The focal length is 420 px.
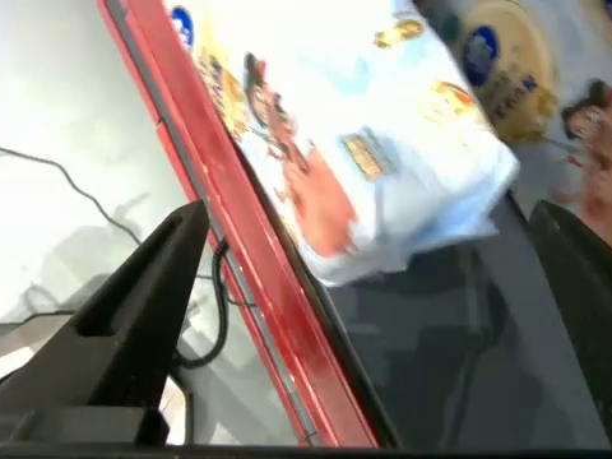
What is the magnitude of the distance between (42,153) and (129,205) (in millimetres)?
280

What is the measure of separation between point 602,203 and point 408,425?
0.15m

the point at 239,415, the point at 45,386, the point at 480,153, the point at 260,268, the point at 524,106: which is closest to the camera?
the point at 45,386

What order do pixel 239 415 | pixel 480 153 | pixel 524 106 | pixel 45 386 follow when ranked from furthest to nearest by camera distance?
pixel 239 415 > pixel 524 106 > pixel 480 153 > pixel 45 386

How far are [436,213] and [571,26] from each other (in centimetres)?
12.0

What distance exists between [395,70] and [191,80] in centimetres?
15.8

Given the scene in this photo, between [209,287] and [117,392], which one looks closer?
[117,392]

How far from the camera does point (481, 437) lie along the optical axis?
219 millimetres

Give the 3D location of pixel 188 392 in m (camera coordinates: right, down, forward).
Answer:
(-0.299, 0.414, 1.088)

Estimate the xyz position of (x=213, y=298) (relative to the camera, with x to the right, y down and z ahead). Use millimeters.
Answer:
(-247, 187, 1145)

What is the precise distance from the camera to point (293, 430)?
3.561ft

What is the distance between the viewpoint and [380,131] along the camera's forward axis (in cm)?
15.1

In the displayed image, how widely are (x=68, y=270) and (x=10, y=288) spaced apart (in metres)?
0.14

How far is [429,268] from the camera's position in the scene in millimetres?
239

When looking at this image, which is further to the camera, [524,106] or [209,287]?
[209,287]

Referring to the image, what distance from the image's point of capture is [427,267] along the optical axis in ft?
0.78

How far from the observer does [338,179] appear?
6.09 inches

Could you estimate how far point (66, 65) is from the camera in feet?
4.06

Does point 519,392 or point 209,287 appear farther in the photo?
point 209,287

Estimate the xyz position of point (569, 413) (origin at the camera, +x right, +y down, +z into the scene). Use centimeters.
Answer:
(15.0, 10.5, 22.9)

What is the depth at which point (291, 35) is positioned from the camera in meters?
0.16

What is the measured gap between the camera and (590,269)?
89 millimetres

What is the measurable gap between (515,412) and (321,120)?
193 mm
